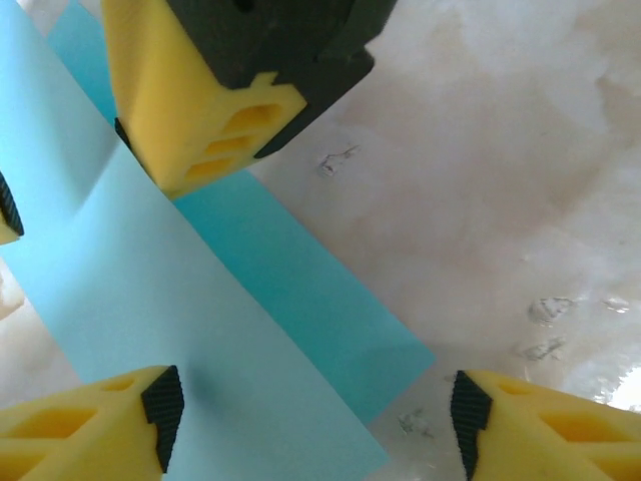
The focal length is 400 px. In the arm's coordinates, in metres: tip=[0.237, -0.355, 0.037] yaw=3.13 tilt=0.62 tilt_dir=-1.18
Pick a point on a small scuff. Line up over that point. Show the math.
Small scuff: pixel (413, 421)
Spot straight below the gripper: (338, 368)
Error right in the picture ≈ 0.021 m
Error up in the picture ≈ -0.013 m
Picture right, in the arm's axes = (cos(yaw), sin(yaw)) = (cos(3.13), sin(3.13)) = (-1.000, 0.012)
Picture up, in the arm's axes = (-sin(yaw), cos(yaw)) = (-0.012, -1.000)
Move = error right · picture right + error up · picture up = 0.021 · (-1.000, 0.012) + (-0.013) · (-0.012, -1.000) = (-0.021, 0.013) m
New position = tip + move = (0.237, -0.355) + (-0.021, 0.013) = (0.216, -0.342) m
Distance to move = √((-0.021)² + 0.013²) = 0.025 m
Lined up already (within 0.02 m)? 0.025 ≥ 0.02, so no
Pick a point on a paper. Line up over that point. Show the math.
Paper: pixel (362, 348)
Spot straight below the gripper: (338, 368)
Error right in the picture ≈ 0.007 m
Error up in the picture ≈ 0.006 m
Picture right, in the arm's axes = (cos(yaw), sin(yaw)) = (cos(3.13), sin(3.13)) = (-1.000, 0.012)
Picture up, in the arm's axes = (-sin(yaw), cos(yaw)) = (-0.012, -1.000)
Move = error right · picture right + error up · picture up = 0.007 · (-1.000, 0.012) + 0.006 · (-0.012, -1.000) = (-0.007, -0.006) m
New position = tip + move = (0.237, -0.355) + (-0.007, -0.006) = (0.230, -0.361) m
Distance to move = √((-0.007)² + (-0.006)²) = 0.009 m
Lined up already (within 0.02 m)? 0.009 < 0.02, so yes
